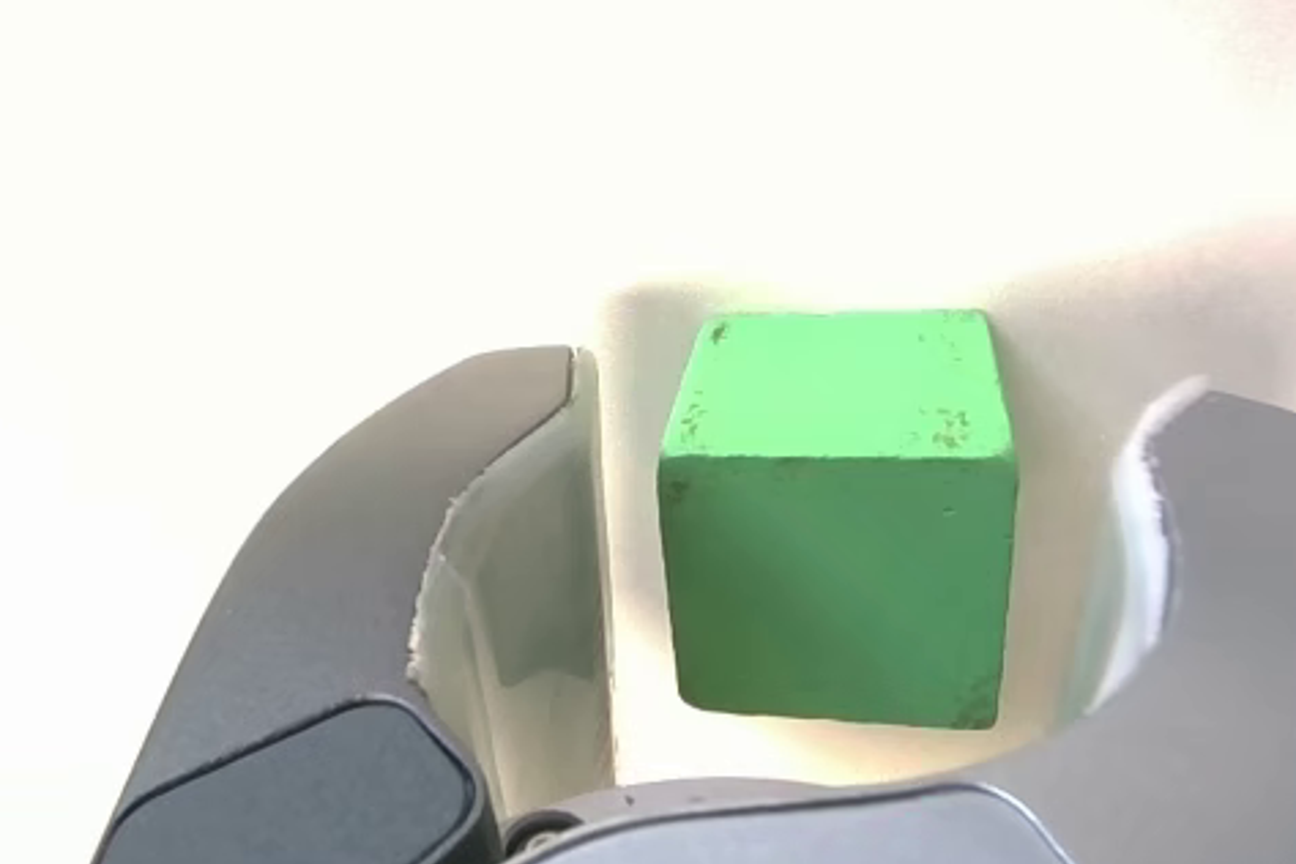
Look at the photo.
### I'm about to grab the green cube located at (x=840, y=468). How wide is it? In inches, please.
1.4 inches

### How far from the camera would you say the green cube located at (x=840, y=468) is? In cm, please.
11.0 centimetres

